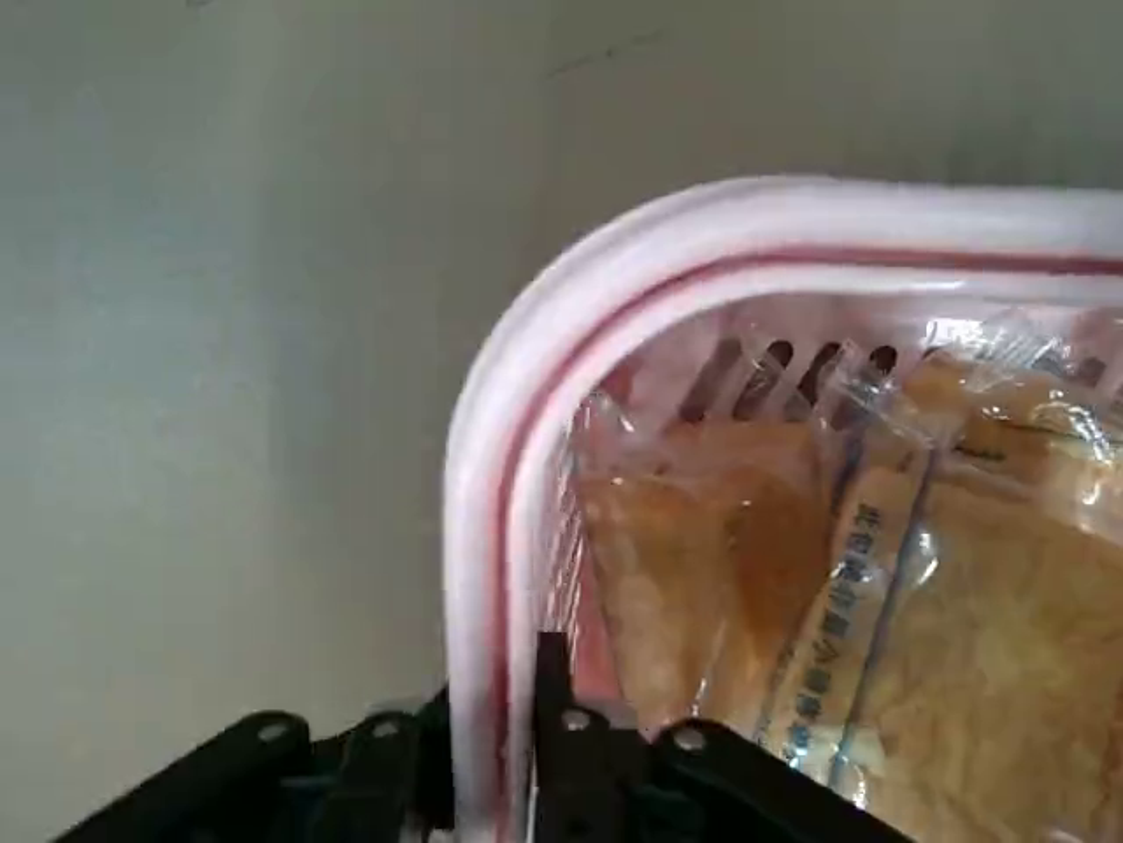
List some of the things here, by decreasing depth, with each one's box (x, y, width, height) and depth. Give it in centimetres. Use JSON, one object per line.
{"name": "packaged bread", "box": [900, 351, 223, 93], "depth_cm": 18.6}
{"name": "packaged bread", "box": [579, 422, 249, 307], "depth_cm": 17.1}
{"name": "packaged bread", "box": [756, 364, 367, 479], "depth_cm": 13.8}

